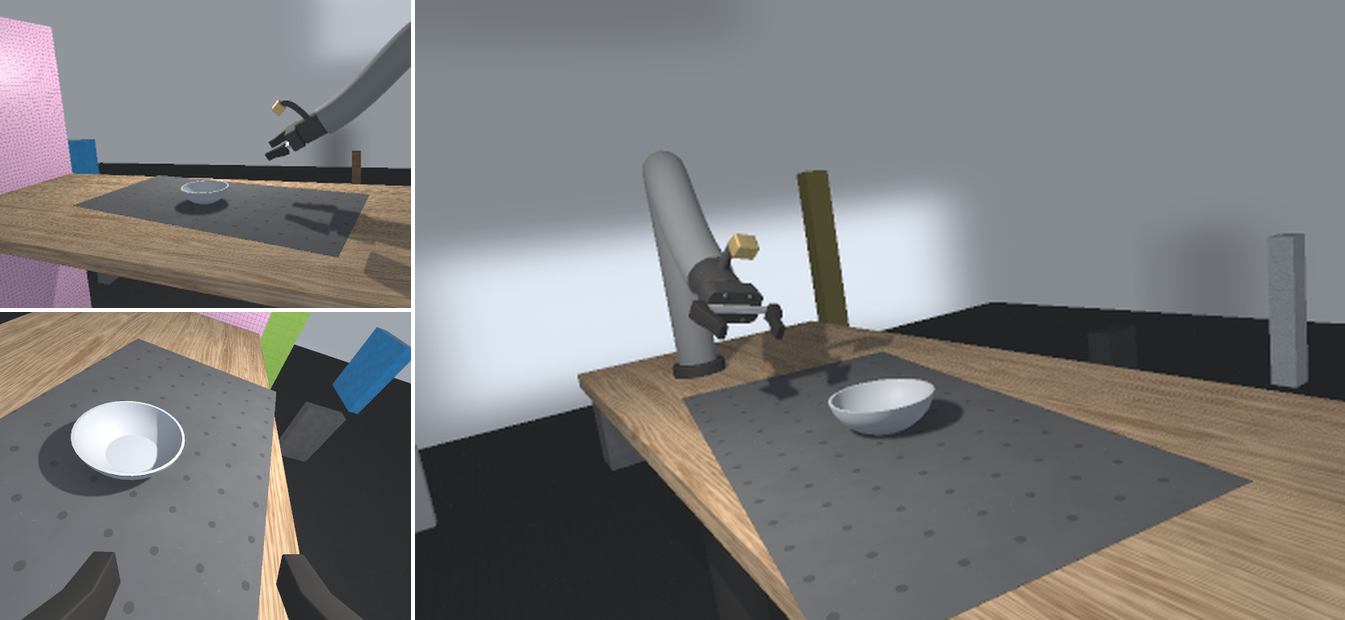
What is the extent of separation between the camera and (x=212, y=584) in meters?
0.185

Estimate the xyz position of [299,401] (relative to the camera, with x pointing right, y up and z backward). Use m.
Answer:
(1.172, 0.803, -2.516)

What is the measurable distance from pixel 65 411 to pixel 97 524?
0.573ft

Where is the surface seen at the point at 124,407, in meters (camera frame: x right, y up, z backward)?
(-0.103, 0.075, -0.259)

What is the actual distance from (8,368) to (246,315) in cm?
68.1

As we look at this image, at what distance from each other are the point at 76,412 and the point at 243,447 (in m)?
0.242

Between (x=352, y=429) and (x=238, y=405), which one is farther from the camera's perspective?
(x=352, y=429)

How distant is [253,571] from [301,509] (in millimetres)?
1414

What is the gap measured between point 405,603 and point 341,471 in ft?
3.274

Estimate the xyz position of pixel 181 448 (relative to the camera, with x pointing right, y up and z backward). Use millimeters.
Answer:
(-27, 20, -229)

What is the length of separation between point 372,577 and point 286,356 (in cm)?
150.3

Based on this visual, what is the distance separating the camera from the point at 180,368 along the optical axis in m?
0.421

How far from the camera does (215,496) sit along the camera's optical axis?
245mm

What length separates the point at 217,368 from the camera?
1.534 feet

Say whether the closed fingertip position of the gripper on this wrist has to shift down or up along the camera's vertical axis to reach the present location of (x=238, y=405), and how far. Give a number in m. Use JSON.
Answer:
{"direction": "up", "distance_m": 0.160}

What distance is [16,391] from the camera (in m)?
0.273

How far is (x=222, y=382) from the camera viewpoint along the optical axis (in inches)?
16.90

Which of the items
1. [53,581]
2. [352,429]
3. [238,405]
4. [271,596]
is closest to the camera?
[53,581]

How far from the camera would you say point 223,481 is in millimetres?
263

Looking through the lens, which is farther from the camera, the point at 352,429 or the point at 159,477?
the point at 352,429

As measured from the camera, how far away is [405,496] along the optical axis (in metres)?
1.830

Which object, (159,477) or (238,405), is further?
(238,405)

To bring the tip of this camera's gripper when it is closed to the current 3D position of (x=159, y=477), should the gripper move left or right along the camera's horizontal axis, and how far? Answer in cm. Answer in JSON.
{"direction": "left", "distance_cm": 5.1}

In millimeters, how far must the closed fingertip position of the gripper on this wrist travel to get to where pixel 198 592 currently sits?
114

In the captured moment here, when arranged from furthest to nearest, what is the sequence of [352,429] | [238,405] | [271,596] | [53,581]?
[352,429] > [238,405] > [271,596] > [53,581]

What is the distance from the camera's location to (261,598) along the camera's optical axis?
0.188 metres

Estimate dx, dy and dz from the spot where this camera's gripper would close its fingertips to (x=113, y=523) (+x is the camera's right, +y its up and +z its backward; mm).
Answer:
(-87, -12, -111)
